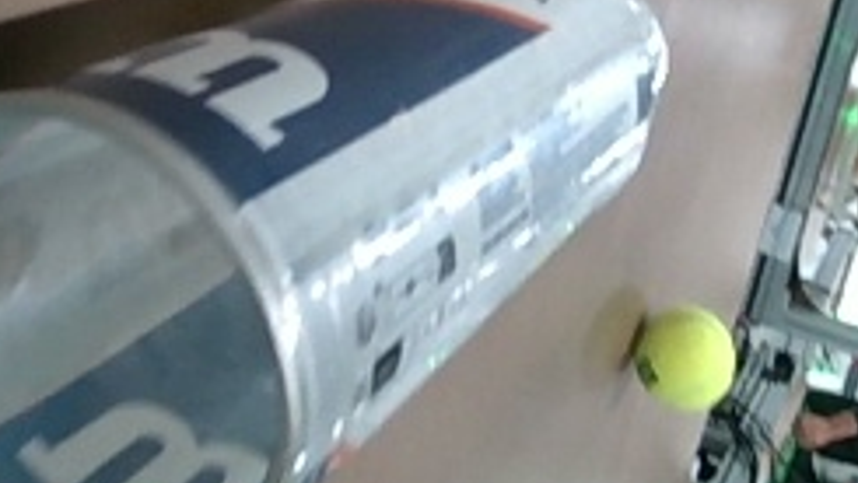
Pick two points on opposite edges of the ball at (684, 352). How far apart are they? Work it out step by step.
Actual span ≈ 6.9 cm
Opposite edges: (684, 306), (684, 411)
Apparent span = 411 − 306 = 105 px
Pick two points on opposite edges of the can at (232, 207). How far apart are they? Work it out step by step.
Actual span ≈ 7.2 cm
Opposite edges: (92, 68), (416, 388)
Apparent span = √((416 − 92)² + (388 − 68)²) = 455 px
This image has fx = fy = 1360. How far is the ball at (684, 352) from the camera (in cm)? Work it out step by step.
Depth = focal length × actual span ÷ apparent span = 1360 × 6.9 ÷ 105 = 89.4 cm
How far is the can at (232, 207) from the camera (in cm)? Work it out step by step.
Depth = focal length × actual span ÷ apparent span = 1360 × 7.2 ÷ 455 = 21.5 cm
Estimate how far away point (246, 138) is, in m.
0.192
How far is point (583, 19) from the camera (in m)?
0.304
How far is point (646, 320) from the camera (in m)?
0.909
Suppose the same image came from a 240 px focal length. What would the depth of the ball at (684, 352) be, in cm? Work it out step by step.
Depth = focal length × actual span ÷ apparent span = 240 × 6.9 ÷ 105 = 15.8 cm
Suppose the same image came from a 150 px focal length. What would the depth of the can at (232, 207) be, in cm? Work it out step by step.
Depth = focal length × actual span ÷ apparent span = 150 × 7.2 ÷ 455 = 2.4 cm
